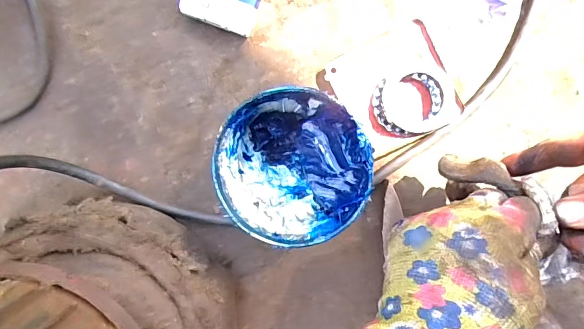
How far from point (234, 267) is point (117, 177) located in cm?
15.1

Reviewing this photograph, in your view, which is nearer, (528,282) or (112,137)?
(528,282)

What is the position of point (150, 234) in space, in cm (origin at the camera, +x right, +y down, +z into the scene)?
(-12.1, 5.9, 35.6)

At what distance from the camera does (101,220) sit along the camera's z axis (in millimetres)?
359

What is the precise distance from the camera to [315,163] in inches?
13.19

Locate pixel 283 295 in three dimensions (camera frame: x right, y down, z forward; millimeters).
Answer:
(-9, 136, 433)

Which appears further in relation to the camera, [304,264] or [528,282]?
[304,264]

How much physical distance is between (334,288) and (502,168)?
0.200 metres

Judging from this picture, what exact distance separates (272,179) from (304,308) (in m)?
0.140

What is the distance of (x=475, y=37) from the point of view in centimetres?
38.2

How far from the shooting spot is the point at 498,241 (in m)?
0.241

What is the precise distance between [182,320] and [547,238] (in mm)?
298

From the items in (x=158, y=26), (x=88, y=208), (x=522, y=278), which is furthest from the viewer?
(x=158, y=26)

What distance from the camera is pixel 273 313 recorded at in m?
0.439

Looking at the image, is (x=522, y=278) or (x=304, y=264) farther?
(x=304, y=264)

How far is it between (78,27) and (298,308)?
0.356 metres

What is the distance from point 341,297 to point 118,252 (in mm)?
220

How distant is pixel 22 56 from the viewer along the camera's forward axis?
410 mm

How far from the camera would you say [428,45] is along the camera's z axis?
38.7cm

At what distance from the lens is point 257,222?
350 mm

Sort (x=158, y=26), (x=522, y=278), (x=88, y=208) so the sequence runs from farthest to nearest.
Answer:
(x=158, y=26) → (x=88, y=208) → (x=522, y=278)

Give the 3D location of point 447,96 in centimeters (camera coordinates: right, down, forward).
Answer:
(14.4, -6.3, 38.5)

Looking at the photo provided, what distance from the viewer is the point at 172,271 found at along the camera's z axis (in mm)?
362
